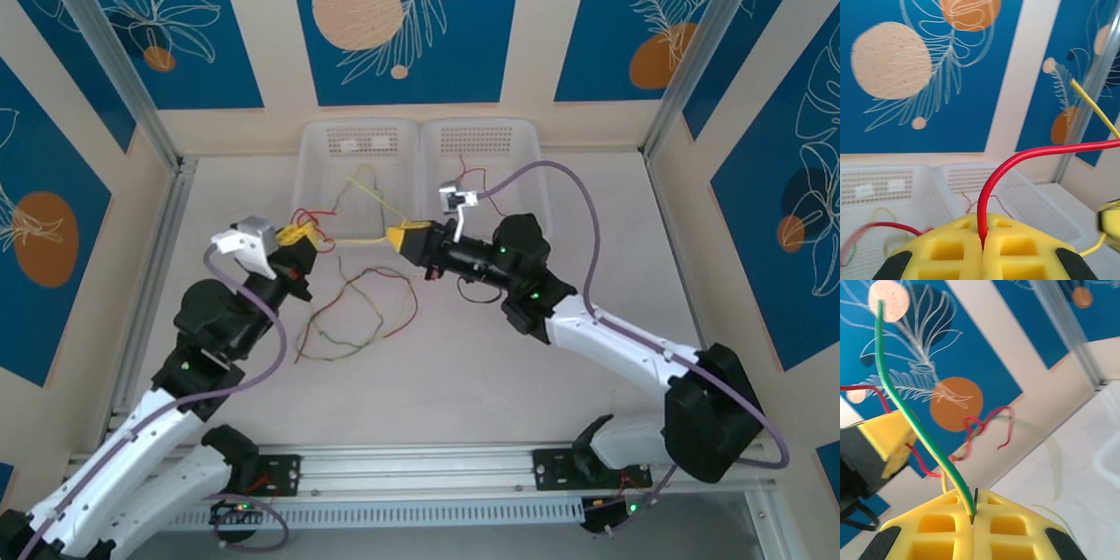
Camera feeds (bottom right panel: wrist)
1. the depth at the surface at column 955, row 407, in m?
About 0.673 m.
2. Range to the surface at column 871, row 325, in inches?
About 22.5 in.
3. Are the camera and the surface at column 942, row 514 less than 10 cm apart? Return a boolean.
True
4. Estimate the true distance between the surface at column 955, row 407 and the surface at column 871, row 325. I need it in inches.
About 12.2 in.
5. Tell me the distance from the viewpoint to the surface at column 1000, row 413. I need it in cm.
About 71.9 cm.
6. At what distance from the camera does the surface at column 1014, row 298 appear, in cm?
About 66.8 cm.
